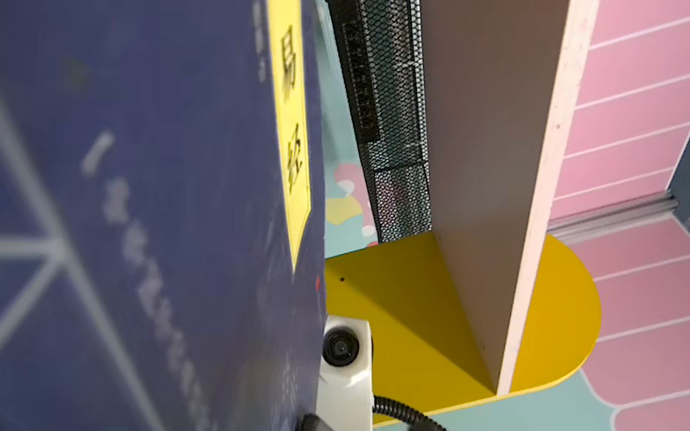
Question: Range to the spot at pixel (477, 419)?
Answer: Its depth is about 81.9 cm.

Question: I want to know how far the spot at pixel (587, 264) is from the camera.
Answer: 96.2 cm.

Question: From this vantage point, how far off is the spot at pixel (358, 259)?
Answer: Its depth is about 59.8 cm.

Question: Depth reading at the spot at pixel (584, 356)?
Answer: About 49.1 cm.

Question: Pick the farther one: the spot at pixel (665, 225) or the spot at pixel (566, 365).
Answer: The more distant is the spot at pixel (665, 225).

